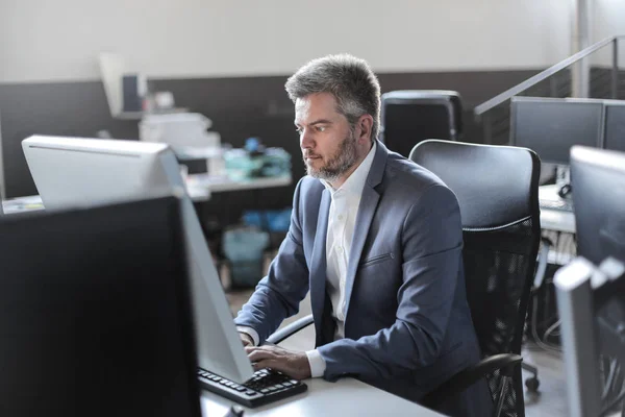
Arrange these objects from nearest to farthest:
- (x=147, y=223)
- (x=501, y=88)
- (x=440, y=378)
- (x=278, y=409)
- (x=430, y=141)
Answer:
(x=147, y=223) < (x=278, y=409) < (x=440, y=378) < (x=430, y=141) < (x=501, y=88)

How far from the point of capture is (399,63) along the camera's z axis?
6848 mm

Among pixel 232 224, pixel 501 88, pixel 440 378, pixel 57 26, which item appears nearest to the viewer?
pixel 440 378

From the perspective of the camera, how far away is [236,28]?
19.6ft

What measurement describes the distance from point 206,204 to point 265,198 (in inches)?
22.2

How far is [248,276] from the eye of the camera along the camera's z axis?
16.9 ft

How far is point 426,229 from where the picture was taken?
170 cm

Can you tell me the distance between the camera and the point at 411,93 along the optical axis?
4.35 metres

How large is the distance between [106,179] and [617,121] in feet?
9.38

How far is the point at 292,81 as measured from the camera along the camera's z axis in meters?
1.89

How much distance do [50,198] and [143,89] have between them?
4.11 meters

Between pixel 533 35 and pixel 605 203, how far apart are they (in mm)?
7271

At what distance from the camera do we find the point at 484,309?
6.40ft

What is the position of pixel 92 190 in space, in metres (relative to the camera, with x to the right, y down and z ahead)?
(-0.36, -0.03, 1.30)

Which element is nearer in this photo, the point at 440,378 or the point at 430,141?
the point at 440,378

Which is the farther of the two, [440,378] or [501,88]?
[501,88]

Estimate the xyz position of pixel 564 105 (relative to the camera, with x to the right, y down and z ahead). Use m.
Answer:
(1.22, -0.50, 3.82)

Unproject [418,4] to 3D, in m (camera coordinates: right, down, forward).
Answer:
(0.93, -1.79, 6.91)

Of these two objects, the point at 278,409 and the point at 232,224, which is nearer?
the point at 278,409

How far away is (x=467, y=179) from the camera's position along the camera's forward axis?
206cm

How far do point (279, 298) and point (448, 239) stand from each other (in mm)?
509

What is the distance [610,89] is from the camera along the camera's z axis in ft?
23.3

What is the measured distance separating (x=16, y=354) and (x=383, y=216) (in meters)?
1.08
